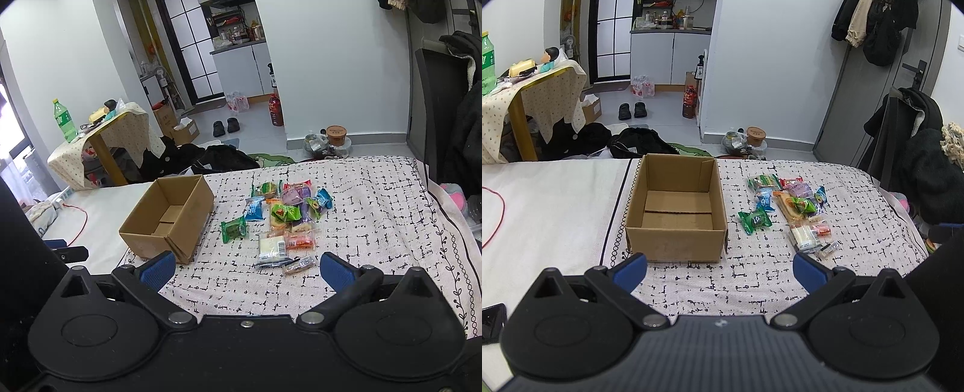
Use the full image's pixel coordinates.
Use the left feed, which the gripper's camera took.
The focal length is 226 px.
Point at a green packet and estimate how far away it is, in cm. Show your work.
Pixel: (233, 230)
Edge pixels: (221, 233), (246, 225)
Size in the image = sqrt((246 - 221)**2 + (233 - 225)**2) = 26 px
Physical size ~ 5.7 cm
Depth = focal length * physical size / size in the image = 226 * 5.7 / 26 = 49.5 cm
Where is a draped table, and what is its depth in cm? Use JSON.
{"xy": [99, 145], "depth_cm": 98.4}
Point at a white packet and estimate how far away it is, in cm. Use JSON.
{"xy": [271, 247], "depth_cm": 41.5}
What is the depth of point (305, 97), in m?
1.37
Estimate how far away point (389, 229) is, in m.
0.36
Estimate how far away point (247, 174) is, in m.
0.66
